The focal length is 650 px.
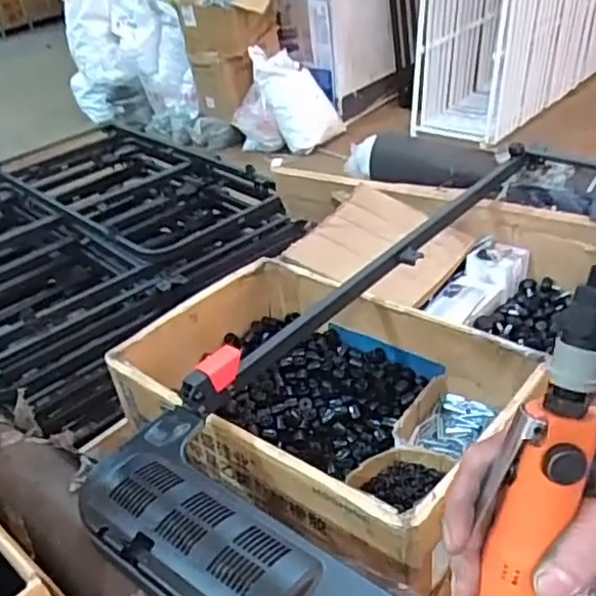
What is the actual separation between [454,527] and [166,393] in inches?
23.35

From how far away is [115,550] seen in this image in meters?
0.579

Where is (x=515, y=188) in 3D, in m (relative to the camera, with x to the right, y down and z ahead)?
(0.413, -0.198, 1.262)

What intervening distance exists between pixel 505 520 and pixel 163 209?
2247 millimetres

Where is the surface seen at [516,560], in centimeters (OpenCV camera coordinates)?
(11.1, 13.3, 31.1)

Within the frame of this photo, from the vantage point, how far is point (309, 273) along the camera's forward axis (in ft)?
3.579

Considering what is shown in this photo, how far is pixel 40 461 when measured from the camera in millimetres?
749

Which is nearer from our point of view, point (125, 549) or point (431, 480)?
point (125, 549)

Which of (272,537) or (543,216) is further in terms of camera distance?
(543,216)

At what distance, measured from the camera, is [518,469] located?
309mm

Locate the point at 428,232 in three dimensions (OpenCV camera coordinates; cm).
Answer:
(20.6, -9.6, 104.2)

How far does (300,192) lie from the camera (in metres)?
1.459

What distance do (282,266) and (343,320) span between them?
0.486 feet

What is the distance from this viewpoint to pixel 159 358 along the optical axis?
1.025 metres

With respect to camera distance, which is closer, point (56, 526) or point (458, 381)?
point (56, 526)

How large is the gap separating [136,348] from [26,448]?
24.2 centimetres

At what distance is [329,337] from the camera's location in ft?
3.527

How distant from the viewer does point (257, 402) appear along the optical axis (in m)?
0.998

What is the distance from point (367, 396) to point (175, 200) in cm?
158.7

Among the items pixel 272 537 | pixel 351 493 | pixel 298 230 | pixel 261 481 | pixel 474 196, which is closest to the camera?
pixel 272 537

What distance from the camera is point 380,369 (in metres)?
1.021

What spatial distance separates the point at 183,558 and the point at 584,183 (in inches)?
38.76

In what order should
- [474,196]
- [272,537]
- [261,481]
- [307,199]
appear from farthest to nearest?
1. [307,199]
2. [474,196]
3. [261,481]
4. [272,537]
